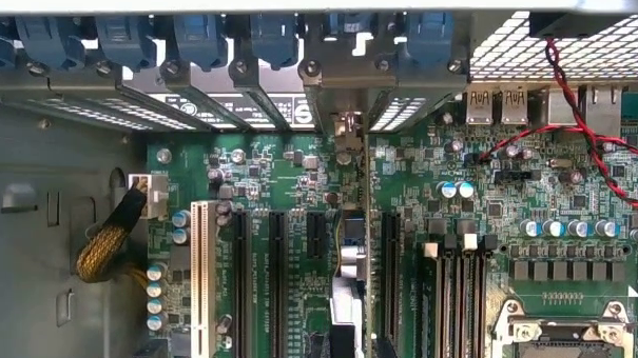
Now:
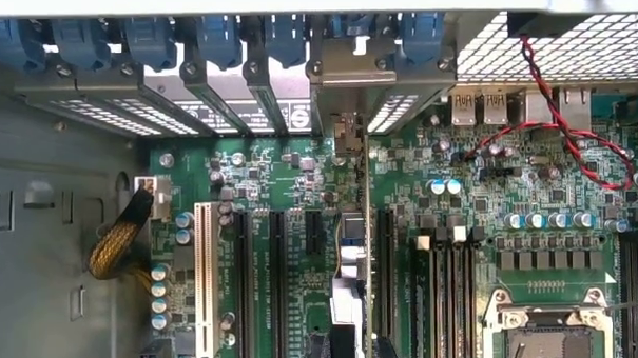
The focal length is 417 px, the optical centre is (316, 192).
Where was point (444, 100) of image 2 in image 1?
[458, 98]
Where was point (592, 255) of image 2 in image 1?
[614, 266]
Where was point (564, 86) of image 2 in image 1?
[592, 85]
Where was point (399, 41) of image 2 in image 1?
[403, 39]
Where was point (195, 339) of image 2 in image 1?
[191, 342]
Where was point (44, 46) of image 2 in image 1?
[14, 42]
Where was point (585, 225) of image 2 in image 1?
[608, 235]
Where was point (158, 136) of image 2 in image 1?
[154, 131]
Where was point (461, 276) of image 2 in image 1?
[471, 285]
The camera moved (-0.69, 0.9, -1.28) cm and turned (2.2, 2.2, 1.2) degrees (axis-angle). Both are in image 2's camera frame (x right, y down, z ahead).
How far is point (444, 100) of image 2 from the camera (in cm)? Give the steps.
Same point in image 1: (458, 98)
Lens distortion: small
Corrected for the turn = (458, 98) rotated by (-2.2, -2.2, -1.2) degrees = (438, 113)
Parallax in y = 113 - 100 = 13 px
Pixels from centre = 113 - 192 = -79 px
Depth = (focal length · move down - pixels from centre · move ahead) / parallax = (417 · 0.9 - (-79) · (-1.28)) / 13 = (375.3 - 101.12) / 13 = 274.18 / 13 = 21.1 cm
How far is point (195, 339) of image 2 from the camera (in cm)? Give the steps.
Same point in image 1: (191, 342)
Lens distortion: small
Corrected for the turn = (191, 342) rotated by (-2.2, -2.2, -1.2) degrees = (175, 365)
Parallax in y = 365 - 339 = 26 px
Pixels from centre = 365 - 192 = 173 px
Depth = (focal length · move down - pixels from centre · move ahead) / parallax = (417 · 0.9 - 173 · (-1.28)) / 26 = (375.3 - (-221.44)) / 26 = 596.74 / 26 = 23.0 cm
